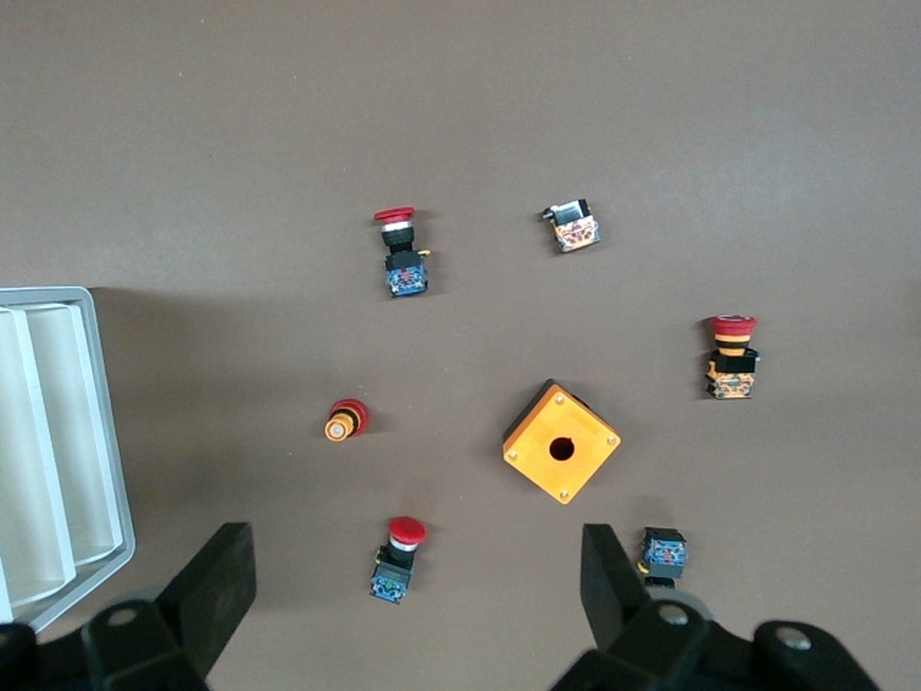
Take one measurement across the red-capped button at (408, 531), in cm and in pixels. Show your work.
Physical size ≈ 3.6 cm
Edges: (389, 531), (425, 531)
Size in the image = 425 - 389 = 36 px
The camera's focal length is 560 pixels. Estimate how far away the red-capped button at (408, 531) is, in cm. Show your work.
Distance = focal length × physical size / size in the image = 560 × 3.6 / 36 = 56.0 cm
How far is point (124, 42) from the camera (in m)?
0.51
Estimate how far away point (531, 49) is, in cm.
49.6
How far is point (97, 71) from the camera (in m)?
0.52
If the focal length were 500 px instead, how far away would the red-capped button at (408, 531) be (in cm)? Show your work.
Distance = focal length × physical size / size in the image = 500 × 3.6 / 36 = 50.0 cm
